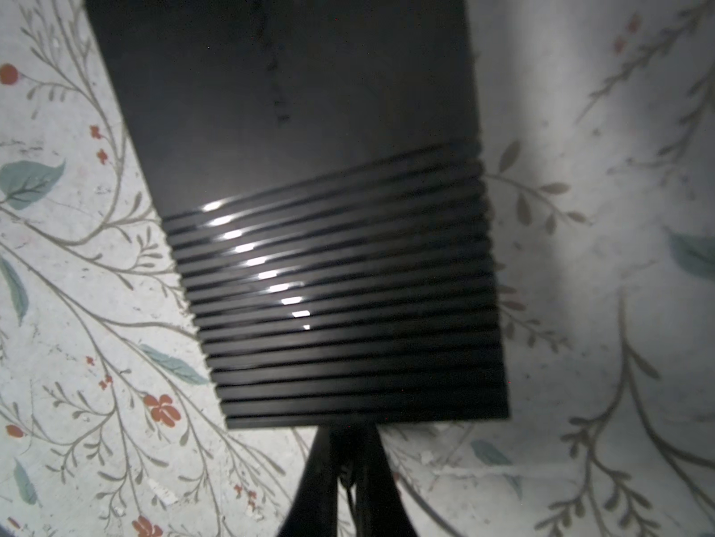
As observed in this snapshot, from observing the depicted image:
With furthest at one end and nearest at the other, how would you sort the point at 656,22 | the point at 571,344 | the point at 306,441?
the point at 306,441
the point at 571,344
the point at 656,22

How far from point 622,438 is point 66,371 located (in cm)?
19.7

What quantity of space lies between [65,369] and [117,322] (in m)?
0.040

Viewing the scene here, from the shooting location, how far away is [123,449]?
0.128 meters

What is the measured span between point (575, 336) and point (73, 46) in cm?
15.7

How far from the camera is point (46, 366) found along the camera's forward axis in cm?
12.2

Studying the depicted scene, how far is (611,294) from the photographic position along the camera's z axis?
0.076 metres

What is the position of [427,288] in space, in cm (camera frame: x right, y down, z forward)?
(1.4, 0.4, 6.2)

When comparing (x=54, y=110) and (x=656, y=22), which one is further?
(x=54, y=110)

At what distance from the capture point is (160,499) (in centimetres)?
13.4

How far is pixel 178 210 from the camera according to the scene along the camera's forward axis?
0.067 m

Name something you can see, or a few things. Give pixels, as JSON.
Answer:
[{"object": "thin black cord", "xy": [346, 480]}]

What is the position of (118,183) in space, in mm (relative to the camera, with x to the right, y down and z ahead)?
(-75, -25, 91)

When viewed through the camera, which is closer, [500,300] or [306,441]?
[500,300]

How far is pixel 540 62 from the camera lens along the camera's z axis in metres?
0.065

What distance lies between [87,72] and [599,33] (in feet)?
0.424

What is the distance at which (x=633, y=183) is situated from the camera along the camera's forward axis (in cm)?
6.9

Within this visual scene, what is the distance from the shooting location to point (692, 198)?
0.221 feet
